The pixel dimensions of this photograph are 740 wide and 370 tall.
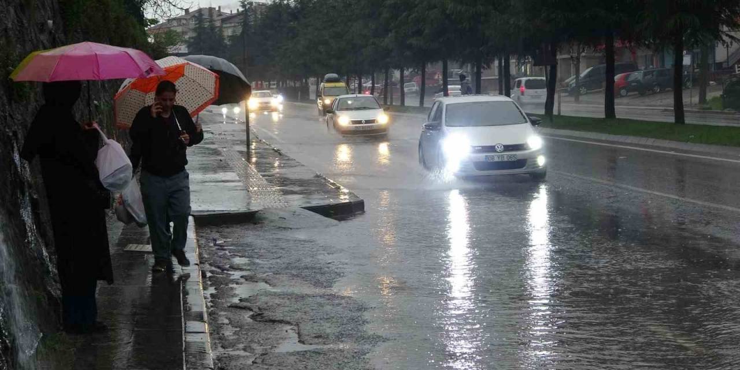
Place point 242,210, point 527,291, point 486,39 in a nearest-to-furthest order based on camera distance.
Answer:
1. point 527,291
2. point 242,210
3. point 486,39

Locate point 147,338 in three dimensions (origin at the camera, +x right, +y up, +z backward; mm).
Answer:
(-1351, -930, -6406)

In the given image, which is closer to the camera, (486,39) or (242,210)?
(242,210)

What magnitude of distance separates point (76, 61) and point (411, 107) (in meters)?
53.9

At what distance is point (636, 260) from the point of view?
32.1 feet

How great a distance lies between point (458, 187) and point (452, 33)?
115ft

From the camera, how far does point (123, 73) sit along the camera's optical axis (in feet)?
23.8

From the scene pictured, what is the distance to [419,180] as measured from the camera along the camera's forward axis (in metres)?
18.7

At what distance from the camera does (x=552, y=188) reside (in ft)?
54.1

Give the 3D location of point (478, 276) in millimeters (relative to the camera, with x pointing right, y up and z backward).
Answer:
(947, -796, -9234)

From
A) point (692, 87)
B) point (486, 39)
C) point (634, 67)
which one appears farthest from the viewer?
point (634, 67)

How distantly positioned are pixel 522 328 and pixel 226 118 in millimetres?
47020

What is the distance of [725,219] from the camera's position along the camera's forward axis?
12.1 meters

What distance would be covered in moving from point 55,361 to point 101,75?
84.2 inches

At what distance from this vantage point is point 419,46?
54.9 meters

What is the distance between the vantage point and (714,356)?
632cm

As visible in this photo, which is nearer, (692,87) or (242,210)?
(242,210)

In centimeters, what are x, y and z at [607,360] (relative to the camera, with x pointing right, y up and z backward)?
(142, -105, -631)

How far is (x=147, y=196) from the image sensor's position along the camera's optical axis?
8719 mm

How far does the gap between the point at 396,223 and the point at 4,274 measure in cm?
801

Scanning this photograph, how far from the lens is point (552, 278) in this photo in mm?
8984

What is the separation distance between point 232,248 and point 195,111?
1.60m
